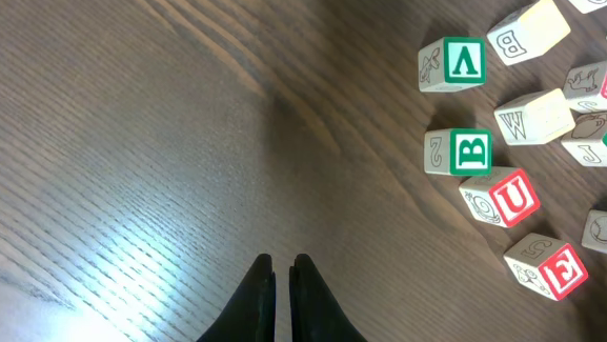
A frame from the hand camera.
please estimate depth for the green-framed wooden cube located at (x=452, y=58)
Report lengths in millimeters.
about 220 millimeters
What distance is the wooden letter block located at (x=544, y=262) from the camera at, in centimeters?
about 22.9 centimeters
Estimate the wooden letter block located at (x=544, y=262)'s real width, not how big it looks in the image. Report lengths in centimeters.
about 4.3 centimeters
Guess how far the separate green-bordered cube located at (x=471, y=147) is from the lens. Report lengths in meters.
about 0.221 meters
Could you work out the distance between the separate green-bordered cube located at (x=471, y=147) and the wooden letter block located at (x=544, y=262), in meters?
about 0.095 meters
